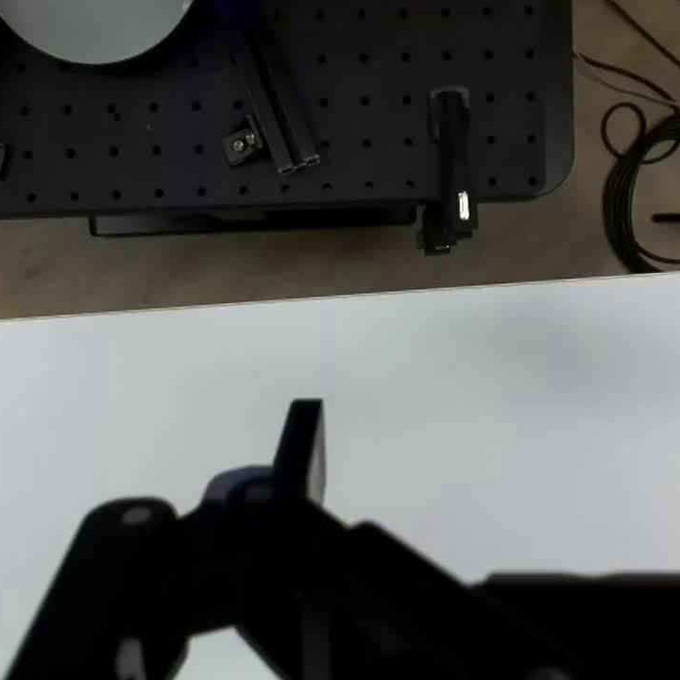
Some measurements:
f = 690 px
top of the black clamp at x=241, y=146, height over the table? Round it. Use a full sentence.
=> The top of the black clamp at x=241, y=146 is 11 cm above the table.
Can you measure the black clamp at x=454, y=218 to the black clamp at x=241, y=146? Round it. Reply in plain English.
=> Straight-line distance, the black clamp at x=454, y=218 to the black clamp at x=241, y=146: 16 cm.
